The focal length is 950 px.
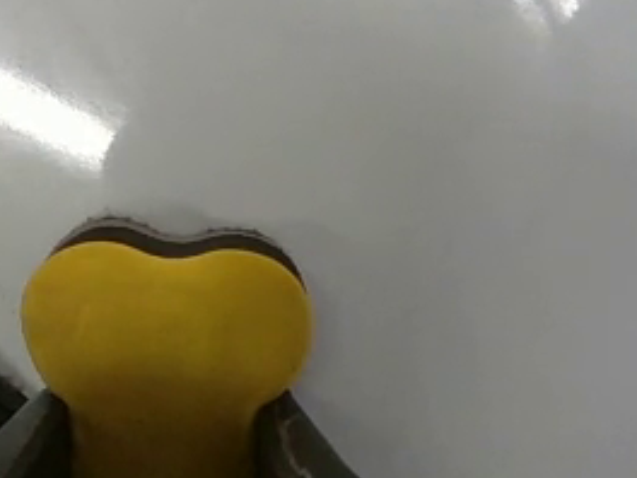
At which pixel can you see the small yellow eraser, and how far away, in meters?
(165, 416), 0.129 meters

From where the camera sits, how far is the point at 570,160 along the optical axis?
0.132 metres

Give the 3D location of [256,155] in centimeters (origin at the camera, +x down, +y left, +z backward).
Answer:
(-1.2, 0.9, -13.7)

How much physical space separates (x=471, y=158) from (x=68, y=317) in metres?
0.059

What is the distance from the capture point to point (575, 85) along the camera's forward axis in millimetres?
129

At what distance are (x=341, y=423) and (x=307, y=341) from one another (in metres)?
0.020

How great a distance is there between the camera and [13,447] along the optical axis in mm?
111

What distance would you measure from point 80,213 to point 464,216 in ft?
0.181

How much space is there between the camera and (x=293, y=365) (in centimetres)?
13.0

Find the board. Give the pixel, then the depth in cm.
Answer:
(592, 150), 13.2 cm

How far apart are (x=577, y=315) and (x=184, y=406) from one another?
2.25 inches

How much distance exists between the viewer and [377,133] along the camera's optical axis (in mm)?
135

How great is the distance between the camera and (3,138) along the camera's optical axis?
0.441ft

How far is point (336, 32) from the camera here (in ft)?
0.437

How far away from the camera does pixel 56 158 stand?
0.136m

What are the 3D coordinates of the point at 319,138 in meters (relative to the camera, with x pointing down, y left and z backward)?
(-0.014, 0.000, -0.137)
